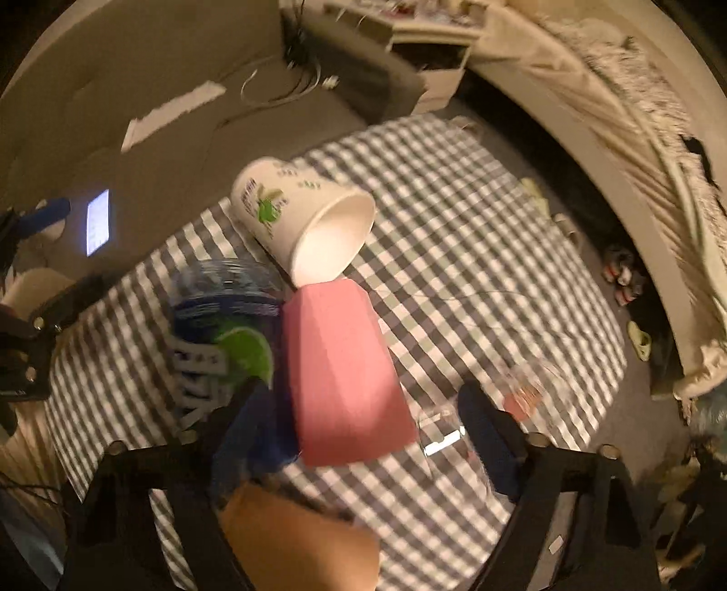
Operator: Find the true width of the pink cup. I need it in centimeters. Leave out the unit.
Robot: 5.4
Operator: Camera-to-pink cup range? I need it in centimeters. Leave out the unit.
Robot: 12.6
